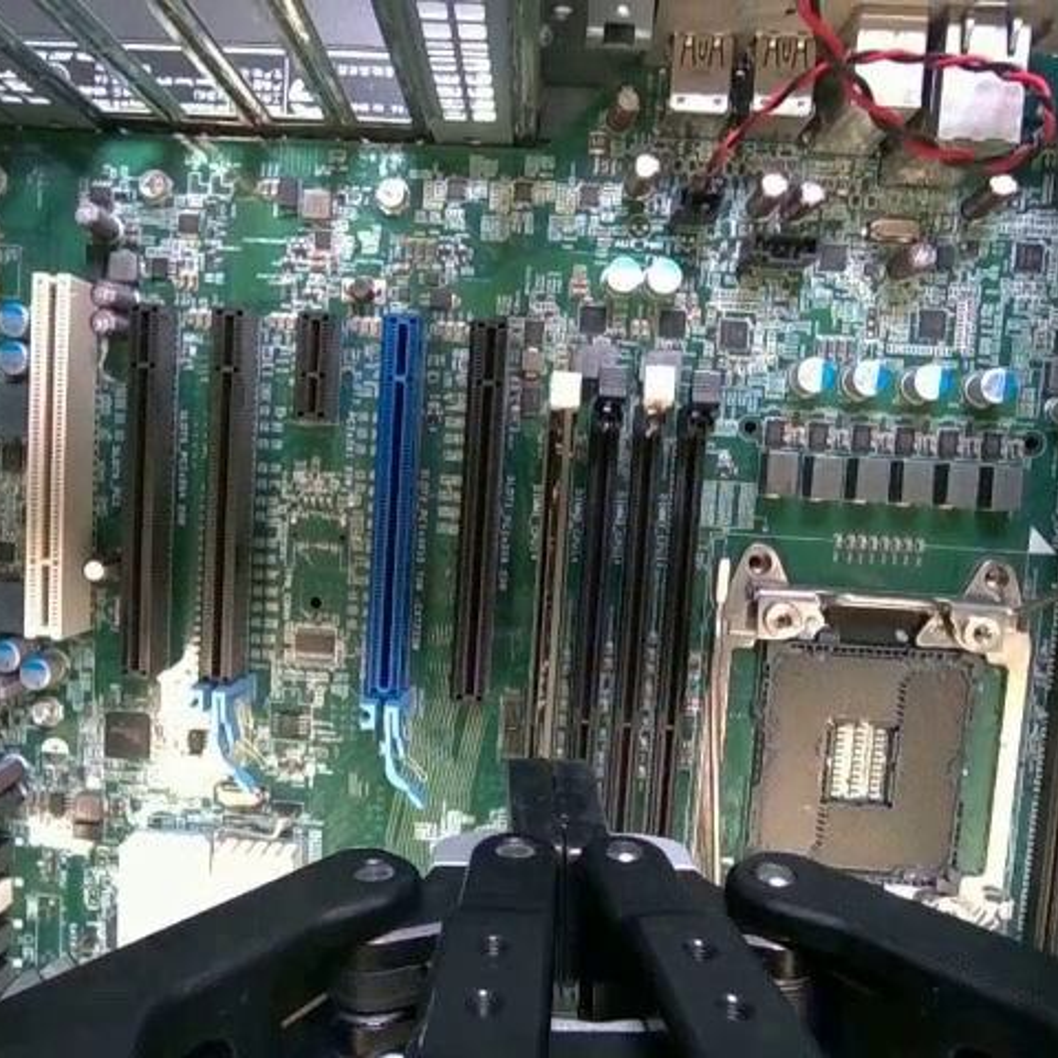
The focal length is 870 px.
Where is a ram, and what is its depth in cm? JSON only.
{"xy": [549, 574], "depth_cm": 20.7}
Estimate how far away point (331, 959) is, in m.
0.094
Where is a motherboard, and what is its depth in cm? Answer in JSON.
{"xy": [305, 598], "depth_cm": 21.4}
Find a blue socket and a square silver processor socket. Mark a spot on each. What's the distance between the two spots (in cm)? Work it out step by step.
Blue socket: at (393, 505), depth ~ 20.3 cm
Square silver processor socket: at (869, 728), depth ~ 20.8 cm
Gap in the image plane ~ 12.6 cm
Depth gap = 20.8 - 20.3 = 0.5 cm
Distance = sqrt(gap in the image plane**2 + depth gap**2) = sqrt(12.6**2 + 0.5**2) = 12.6 cm
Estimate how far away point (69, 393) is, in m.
0.199
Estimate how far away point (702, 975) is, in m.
0.080
